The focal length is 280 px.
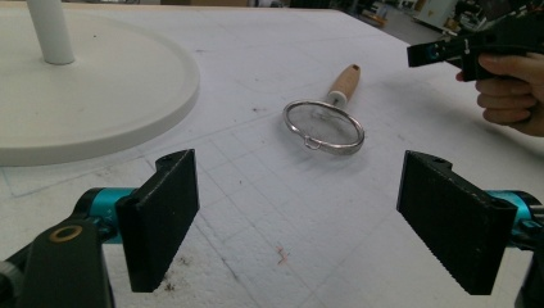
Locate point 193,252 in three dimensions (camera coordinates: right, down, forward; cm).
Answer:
(-3.9, 4.9, 13.8)

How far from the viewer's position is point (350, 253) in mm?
160

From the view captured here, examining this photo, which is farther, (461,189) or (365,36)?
(365,36)

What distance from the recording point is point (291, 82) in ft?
1.014

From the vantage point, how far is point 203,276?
0.427ft

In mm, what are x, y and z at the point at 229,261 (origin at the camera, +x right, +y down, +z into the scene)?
(-22, 53, 139)

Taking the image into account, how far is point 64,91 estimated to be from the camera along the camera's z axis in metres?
0.188

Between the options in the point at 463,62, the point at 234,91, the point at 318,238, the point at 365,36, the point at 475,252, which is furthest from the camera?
the point at 365,36

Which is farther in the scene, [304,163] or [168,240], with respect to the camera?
[304,163]

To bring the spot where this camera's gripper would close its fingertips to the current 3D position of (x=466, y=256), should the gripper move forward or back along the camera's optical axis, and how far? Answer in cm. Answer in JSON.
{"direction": "back", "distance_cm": 4.3}

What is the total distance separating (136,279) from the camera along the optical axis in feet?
0.229

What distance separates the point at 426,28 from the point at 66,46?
5.046 m

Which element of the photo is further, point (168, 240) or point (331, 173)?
point (331, 173)

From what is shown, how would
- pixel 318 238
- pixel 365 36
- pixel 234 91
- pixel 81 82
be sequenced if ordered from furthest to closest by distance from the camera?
pixel 365 36
pixel 234 91
pixel 81 82
pixel 318 238

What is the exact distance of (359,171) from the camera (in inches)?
8.65

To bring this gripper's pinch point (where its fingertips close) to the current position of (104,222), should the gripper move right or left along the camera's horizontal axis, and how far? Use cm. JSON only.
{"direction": "left", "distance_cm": 5.4}

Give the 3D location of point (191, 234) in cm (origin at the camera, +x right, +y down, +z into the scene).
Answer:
(-4.2, 4.2, 14.5)

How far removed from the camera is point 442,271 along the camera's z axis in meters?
0.166

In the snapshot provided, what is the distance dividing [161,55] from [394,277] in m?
0.260

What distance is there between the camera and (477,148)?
30.2cm

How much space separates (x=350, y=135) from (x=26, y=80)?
25.1 centimetres

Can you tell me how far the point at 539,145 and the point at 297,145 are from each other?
0.339 m

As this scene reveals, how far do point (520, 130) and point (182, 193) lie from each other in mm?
392

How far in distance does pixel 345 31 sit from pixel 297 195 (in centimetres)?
46.6

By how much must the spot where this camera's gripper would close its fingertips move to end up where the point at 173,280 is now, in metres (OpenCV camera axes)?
(-0.054, 0.050, 0.012)

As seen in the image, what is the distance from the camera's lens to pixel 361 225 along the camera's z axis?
17.8 centimetres

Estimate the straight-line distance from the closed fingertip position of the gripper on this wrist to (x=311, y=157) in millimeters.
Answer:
106
